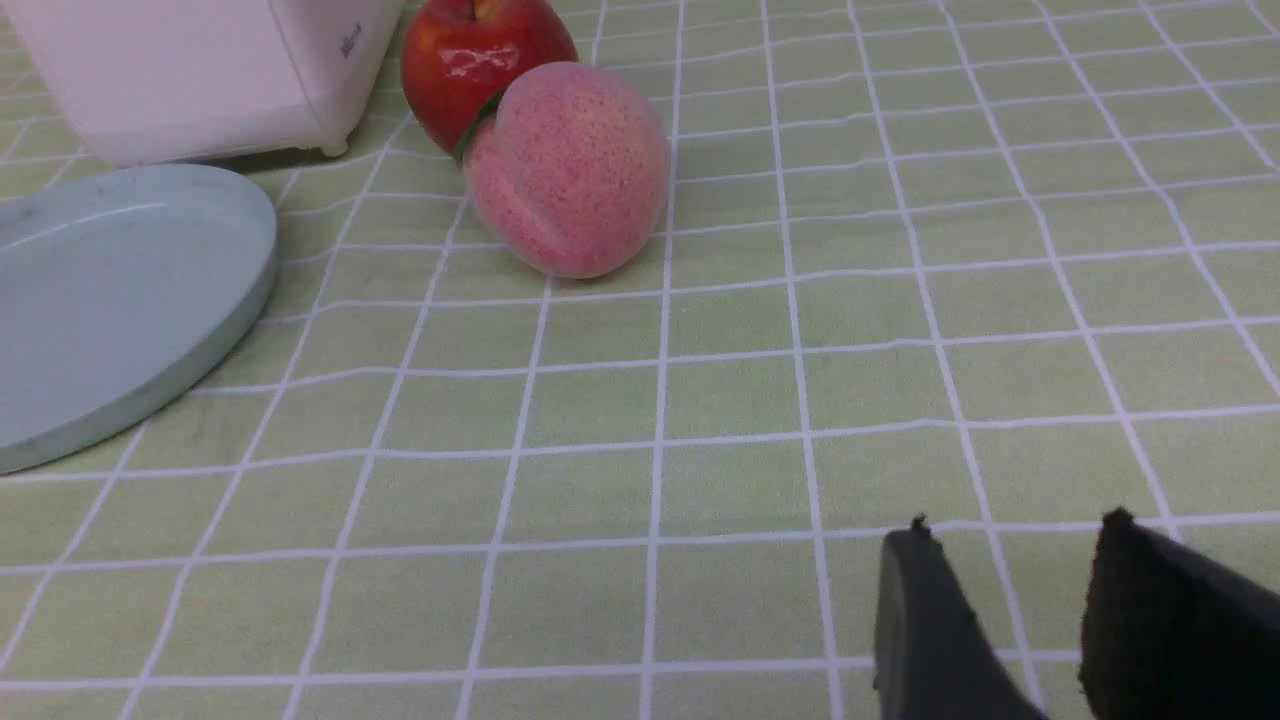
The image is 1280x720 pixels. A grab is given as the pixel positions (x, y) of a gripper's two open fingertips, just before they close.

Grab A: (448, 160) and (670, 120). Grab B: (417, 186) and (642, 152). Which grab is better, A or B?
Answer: A

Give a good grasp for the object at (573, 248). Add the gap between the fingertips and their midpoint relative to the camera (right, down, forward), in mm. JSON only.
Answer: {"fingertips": [[447, 174], [677, 150]], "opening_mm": 90, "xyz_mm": [-38, -82, 350]}

